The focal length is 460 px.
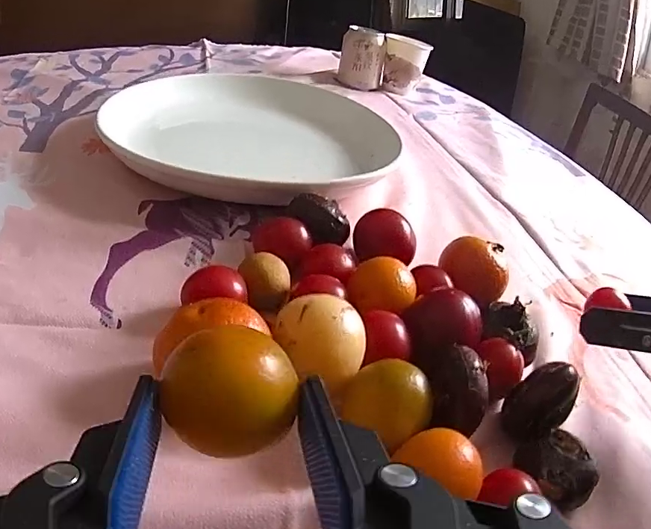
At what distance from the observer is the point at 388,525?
0.068 m

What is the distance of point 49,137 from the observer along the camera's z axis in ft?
1.150

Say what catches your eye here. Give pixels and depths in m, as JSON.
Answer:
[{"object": "yellow-orange fruit", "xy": [230, 390], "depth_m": 0.101}, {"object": "white plate", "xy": [250, 139], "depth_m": 0.400}]

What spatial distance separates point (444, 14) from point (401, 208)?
135.8 centimetres

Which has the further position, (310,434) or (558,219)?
(558,219)

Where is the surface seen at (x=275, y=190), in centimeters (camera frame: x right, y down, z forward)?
(-3.0, -4.6, 27.9)

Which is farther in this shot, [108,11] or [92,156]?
[108,11]

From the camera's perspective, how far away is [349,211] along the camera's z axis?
1.099 ft

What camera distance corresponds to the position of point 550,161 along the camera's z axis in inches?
21.36

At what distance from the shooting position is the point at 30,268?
21.7cm

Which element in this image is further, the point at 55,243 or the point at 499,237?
the point at 499,237

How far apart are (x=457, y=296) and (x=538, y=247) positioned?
0.185 metres

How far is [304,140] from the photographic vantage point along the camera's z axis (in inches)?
16.50

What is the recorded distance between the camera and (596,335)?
0.632ft

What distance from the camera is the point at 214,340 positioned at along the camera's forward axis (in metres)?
0.110

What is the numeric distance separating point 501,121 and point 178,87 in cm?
45.9

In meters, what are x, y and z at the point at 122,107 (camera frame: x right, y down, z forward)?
(-0.173, -0.141, 0.360)

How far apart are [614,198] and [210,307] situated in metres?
0.534
